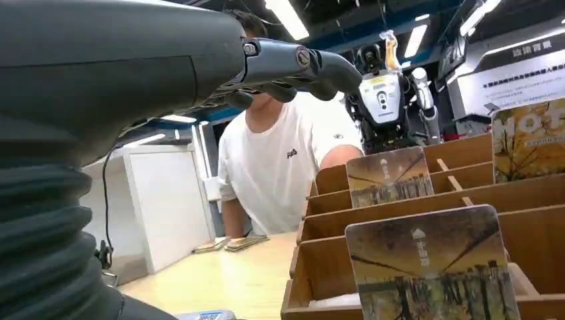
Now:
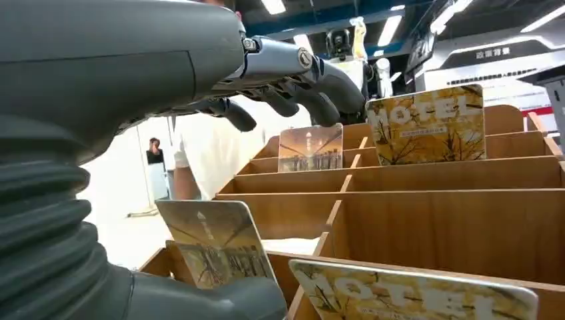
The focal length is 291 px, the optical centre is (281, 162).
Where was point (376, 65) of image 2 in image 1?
[412, 76]
